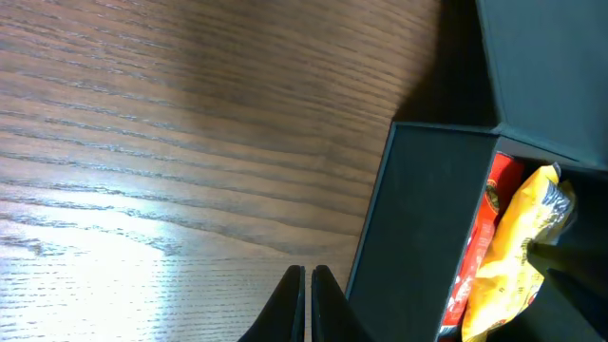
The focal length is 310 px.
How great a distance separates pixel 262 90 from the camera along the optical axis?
0.596 ft

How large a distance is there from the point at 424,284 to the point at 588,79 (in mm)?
179

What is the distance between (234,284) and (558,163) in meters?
0.232

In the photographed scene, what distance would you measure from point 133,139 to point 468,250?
0.227 m

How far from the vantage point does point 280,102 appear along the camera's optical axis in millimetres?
187

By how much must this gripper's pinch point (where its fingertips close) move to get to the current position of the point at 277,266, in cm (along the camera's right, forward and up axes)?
(-1.8, 11.5, -3.1)

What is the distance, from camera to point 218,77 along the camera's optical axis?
171 millimetres

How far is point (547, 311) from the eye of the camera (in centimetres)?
27.6

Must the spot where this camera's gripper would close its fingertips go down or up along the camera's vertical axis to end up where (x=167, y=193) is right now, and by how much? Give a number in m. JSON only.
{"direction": "up", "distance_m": 0.021}

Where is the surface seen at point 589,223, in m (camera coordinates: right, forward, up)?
(0.237, 0.256, -0.044)

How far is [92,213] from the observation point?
162 mm

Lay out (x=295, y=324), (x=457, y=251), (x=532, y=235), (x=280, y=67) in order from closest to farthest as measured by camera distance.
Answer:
(x=295, y=324) → (x=457, y=251) → (x=280, y=67) → (x=532, y=235)

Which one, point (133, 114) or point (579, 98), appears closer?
point (133, 114)

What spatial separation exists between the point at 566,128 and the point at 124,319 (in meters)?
0.281

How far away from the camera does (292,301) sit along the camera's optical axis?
0.226 feet

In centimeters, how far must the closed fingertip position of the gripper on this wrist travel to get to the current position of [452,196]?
10.9

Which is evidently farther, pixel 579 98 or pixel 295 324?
pixel 579 98

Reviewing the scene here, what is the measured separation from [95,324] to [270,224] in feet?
0.373

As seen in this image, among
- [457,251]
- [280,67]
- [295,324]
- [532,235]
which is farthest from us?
[532,235]

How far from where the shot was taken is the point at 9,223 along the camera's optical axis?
5.89 inches

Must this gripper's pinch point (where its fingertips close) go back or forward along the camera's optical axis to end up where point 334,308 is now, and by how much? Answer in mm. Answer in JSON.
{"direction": "back", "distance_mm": 29}

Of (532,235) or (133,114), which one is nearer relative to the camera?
(133,114)

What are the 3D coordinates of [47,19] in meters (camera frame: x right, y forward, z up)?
(-0.118, 0.139, 0.069)

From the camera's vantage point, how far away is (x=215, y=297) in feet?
0.650

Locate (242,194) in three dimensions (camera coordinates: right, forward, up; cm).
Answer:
(-3.9, 19.0, -1.4)

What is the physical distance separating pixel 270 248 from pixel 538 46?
0.207m

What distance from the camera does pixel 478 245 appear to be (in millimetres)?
223
